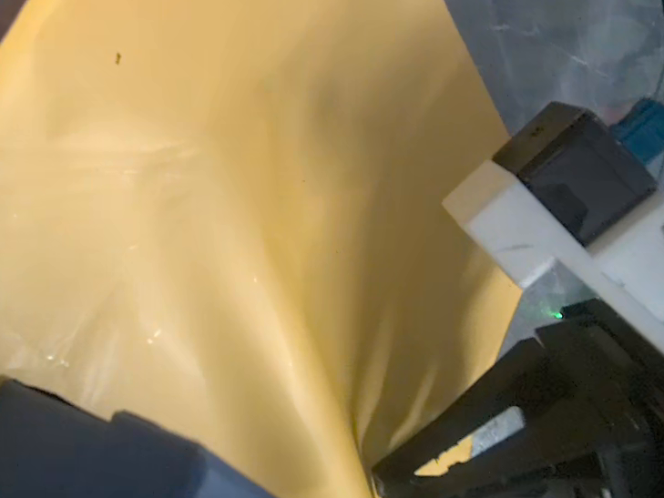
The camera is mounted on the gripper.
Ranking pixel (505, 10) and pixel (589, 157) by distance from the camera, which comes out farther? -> Pixel (505, 10)
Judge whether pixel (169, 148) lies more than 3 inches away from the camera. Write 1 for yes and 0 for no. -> 1
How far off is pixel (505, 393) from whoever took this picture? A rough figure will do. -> 9 inches
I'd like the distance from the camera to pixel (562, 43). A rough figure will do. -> 15 inches
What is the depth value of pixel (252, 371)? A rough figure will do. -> 8 inches
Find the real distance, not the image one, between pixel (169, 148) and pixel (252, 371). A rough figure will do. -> 3 inches
